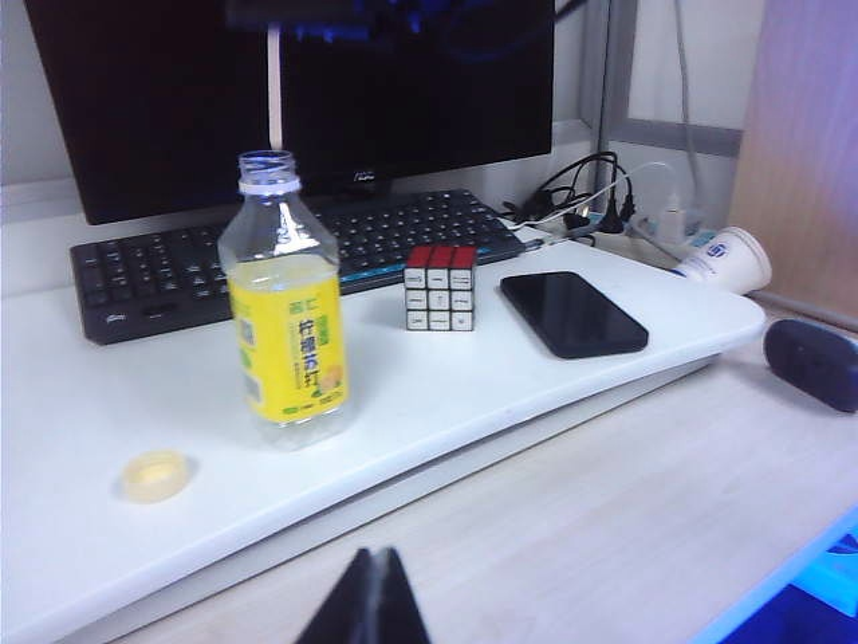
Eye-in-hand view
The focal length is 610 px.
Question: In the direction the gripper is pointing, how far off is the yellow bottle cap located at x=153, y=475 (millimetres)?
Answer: 187

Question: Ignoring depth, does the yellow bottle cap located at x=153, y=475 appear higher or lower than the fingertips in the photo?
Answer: higher

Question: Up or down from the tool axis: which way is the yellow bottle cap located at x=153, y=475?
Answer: down

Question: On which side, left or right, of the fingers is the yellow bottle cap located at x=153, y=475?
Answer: left

